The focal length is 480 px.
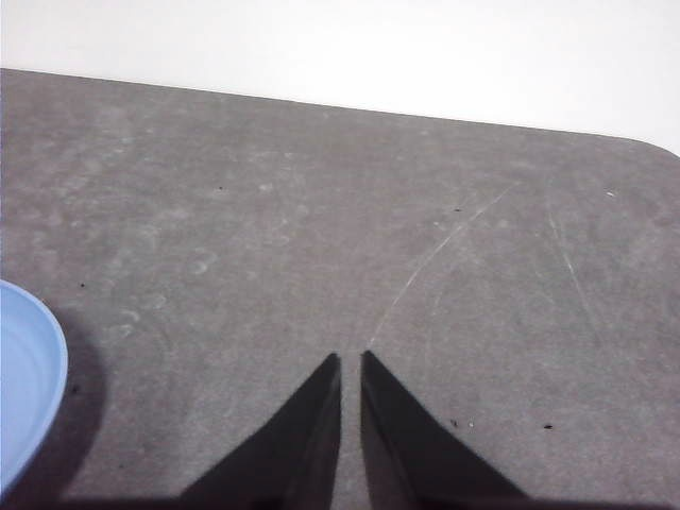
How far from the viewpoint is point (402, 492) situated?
0.073 meters

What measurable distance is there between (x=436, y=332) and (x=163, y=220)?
232 mm

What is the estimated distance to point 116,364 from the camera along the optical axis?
0.262m

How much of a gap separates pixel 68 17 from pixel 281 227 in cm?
46.8

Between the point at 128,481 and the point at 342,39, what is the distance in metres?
0.586

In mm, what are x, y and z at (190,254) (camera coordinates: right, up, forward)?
(-116, -1, 354)

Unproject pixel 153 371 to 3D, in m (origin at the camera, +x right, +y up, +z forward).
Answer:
(-0.106, -0.064, 0.262)

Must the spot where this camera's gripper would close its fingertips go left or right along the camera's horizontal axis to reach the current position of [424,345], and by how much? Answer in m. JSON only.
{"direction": "right", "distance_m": 0.047}

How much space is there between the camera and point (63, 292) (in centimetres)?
30.3

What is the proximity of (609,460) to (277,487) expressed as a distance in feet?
0.806

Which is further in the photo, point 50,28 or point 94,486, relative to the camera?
point 50,28

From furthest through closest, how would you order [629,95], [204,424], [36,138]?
[629,95] > [36,138] > [204,424]

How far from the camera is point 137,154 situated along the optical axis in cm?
48.0

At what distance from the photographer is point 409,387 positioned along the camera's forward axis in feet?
0.904

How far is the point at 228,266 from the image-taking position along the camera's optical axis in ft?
1.141

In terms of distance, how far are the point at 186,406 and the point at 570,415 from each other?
0.211 metres

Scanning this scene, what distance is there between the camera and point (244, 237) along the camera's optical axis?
38.2 centimetres

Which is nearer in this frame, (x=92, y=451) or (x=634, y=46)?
(x=92, y=451)

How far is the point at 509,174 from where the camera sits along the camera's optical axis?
56.5cm

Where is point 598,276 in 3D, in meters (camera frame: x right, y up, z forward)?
(0.209, -0.019, 0.402)

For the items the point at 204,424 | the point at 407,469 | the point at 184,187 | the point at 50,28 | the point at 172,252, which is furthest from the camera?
the point at 50,28

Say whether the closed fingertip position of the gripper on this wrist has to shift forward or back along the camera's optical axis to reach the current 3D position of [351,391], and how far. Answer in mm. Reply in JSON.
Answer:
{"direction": "forward", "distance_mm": 144}

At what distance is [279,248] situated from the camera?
0.376 metres

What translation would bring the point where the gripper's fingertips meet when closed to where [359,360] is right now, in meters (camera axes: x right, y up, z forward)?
(0.006, -0.035, 0.164)

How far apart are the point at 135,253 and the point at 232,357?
12.6cm

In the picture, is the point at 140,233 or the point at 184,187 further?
the point at 184,187

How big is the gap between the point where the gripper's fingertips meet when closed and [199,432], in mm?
145
